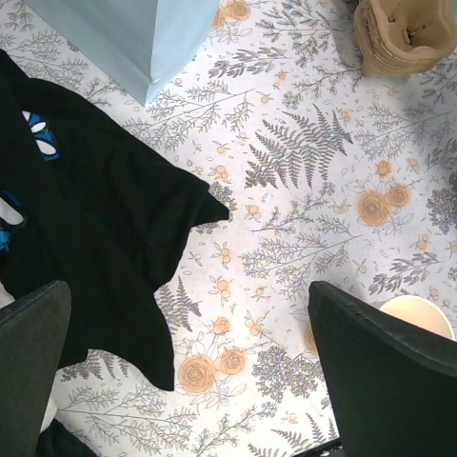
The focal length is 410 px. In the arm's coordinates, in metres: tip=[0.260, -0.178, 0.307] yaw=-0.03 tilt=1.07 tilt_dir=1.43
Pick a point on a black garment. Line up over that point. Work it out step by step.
Black garment: pixel (77, 190)
Going straight down, the gripper lands at: (142, 300)
Error right in the image ≈ -0.066 m
Error up in the image ≈ 0.101 m
Image right, in the arm's axes = (cos(yaw), sin(yaw)) = (cos(-0.03), sin(-0.03)) = (1.000, -0.030)
Image up, in the arm's axes = (-sin(yaw), cos(yaw)) = (0.030, 1.000)
Move = error right × image right + error up × image up = -0.066 × (1.000, -0.030) + 0.101 × (0.030, 1.000) = (-0.063, 0.103) m
Goal = tip + move = (0.260, -0.178) + (-0.063, 0.103) = (0.197, -0.075) m
Length of the move = √((-0.063)² + 0.103²) = 0.121 m
Lined up before the move (within 0.02 m)? 0.121 ≥ 0.02, so no
